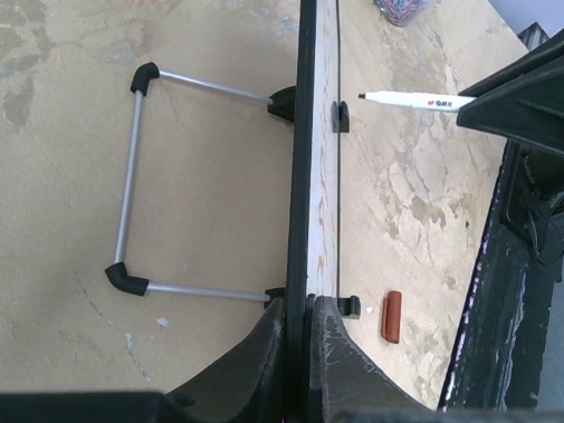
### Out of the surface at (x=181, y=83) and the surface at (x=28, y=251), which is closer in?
surface at (x=28, y=251)

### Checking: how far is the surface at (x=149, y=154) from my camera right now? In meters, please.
0.327

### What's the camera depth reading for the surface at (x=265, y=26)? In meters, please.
0.420

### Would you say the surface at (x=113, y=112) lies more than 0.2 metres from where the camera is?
yep

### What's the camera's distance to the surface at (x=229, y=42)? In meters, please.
0.394

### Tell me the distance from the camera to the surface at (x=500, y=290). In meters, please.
0.466

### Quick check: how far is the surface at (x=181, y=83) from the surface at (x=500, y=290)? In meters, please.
0.358

